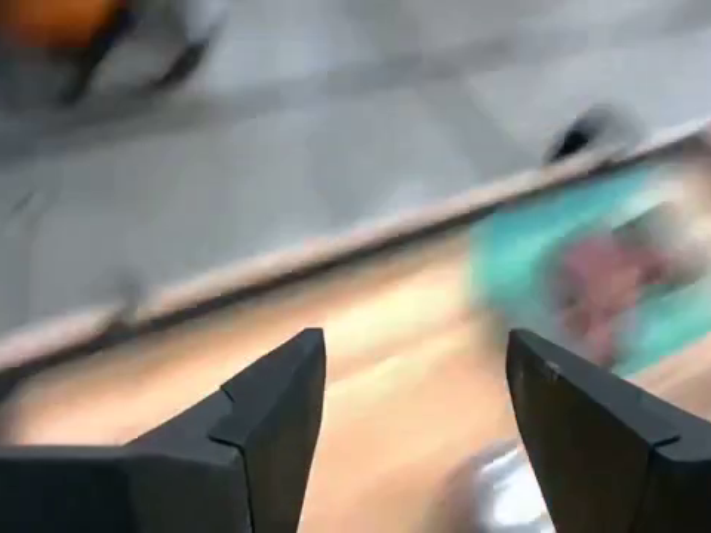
1. Estimate the camera's range to the spot at pixel [205, 412].
A. 3 cm
B. 15 cm
C. 7 cm
C. 7 cm
2. Say the depth of the spot at pixel [12, 68].
A. 831 cm
B. 186 cm
C. 393 cm
B. 186 cm
3. From the camera, how far is the spot at pixel [375, 286]?
A. 25 cm
B. 48 cm
B. 48 cm
4. Looking at this photo, what's the depth of the spot at pixel [27, 430]?
A. 38 cm
B. 183 cm
C. 83 cm
A. 38 cm
